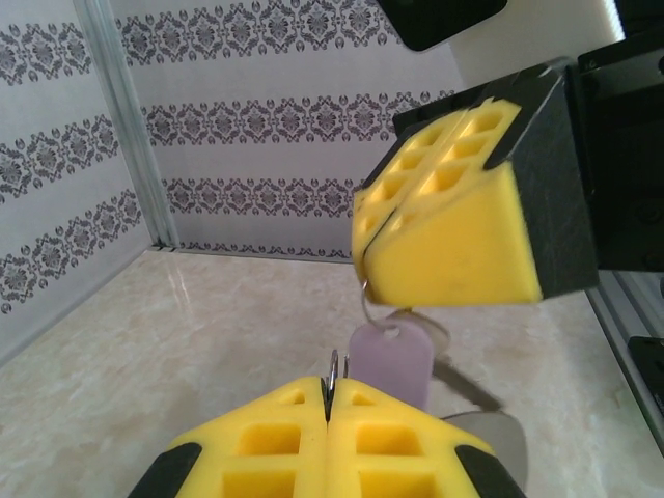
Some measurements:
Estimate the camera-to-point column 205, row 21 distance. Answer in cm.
60
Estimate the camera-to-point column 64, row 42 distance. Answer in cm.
60
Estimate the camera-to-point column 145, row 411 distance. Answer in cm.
42
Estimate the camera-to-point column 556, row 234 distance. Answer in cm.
10
